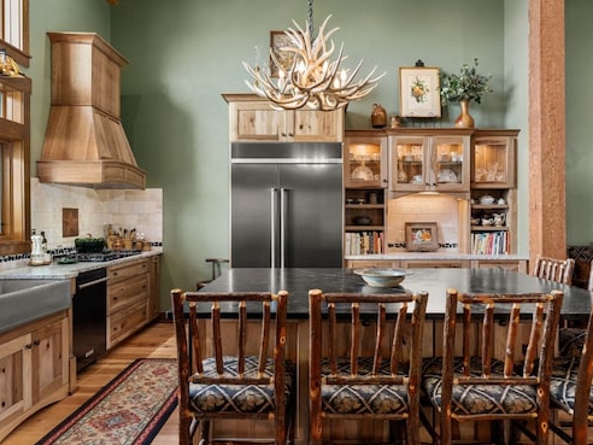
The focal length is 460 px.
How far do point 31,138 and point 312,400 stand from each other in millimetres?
3514

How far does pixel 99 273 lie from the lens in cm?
384

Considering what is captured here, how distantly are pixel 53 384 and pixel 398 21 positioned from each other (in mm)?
5167

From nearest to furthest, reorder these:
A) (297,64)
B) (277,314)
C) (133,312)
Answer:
(277,314)
(297,64)
(133,312)

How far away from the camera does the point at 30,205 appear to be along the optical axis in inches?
155

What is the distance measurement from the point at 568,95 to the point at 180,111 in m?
4.64

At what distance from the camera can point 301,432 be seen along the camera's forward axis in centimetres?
223

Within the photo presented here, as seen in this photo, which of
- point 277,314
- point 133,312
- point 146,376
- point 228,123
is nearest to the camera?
point 277,314

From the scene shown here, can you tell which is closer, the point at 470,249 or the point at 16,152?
the point at 16,152

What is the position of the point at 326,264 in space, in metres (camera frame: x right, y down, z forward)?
(0.32, 0.46, 4.93)

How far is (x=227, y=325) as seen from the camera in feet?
7.51

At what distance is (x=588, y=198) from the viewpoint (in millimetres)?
5246

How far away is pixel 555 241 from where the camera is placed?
4180 millimetres

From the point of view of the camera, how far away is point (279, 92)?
3013mm

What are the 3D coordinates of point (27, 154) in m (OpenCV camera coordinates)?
(-2.27, -0.57, 3.88)

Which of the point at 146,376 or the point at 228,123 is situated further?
the point at 228,123

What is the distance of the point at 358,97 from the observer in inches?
121

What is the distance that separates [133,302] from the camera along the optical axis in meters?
4.68

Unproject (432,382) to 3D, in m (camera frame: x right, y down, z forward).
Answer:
(0.58, 0.69, 1.96)

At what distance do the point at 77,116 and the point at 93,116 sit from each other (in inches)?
5.7

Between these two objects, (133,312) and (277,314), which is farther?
(133,312)

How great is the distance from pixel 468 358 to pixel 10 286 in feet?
9.95

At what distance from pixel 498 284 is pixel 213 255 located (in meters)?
3.68
